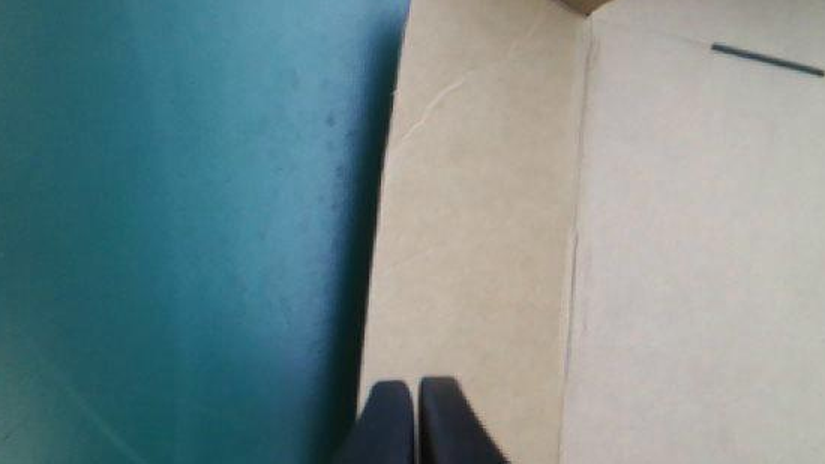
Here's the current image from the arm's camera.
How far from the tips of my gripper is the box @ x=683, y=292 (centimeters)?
23.6 cm
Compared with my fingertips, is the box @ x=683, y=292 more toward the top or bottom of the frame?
top
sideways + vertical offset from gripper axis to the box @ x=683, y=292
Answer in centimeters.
right: 12.0 cm / down: 6.4 cm
